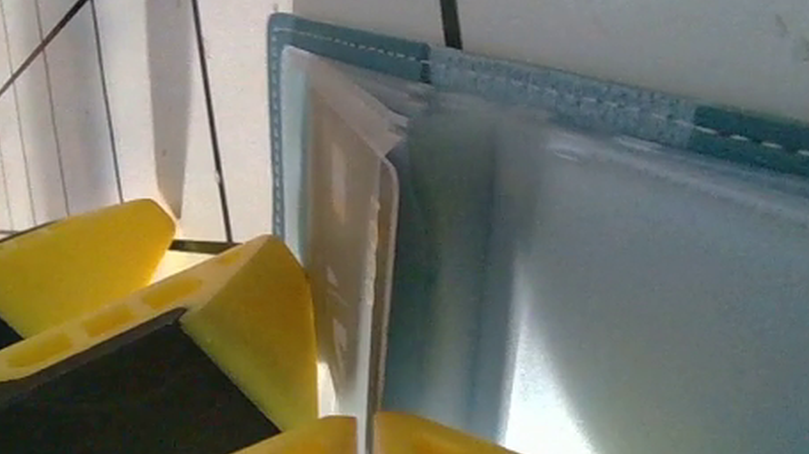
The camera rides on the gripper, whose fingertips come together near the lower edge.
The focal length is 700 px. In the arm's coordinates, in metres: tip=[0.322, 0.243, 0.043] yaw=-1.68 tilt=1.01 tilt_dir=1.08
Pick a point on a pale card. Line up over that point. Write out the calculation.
Pale card: pixel (339, 220)
Spot straight below the gripper: (527, 391)
Gap right in the image ≈ -0.031 m
Gap up in the image ≈ 0.025 m
Image right, in the arm's axes = (cos(yaw), sin(yaw)) = (cos(-1.68), sin(-1.68)) = (-0.109, -0.994)
Image up, in the arm's axes = (-sin(yaw), cos(yaw)) = (0.994, -0.109)
Move = gap right × image right + gap up × image up = -0.031 × (-0.109, -0.994) + 0.025 × (0.994, -0.109) = (0.028, 0.028) m
New position = tip + move = (0.322, 0.243) + (0.028, 0.028) = (0.350, 0.271) m
Distance to move = √(0.028² + 0.028²) = 0.040 m
Lined up already (within 0.02 m)? 0.040 ≥ 0.02, so no
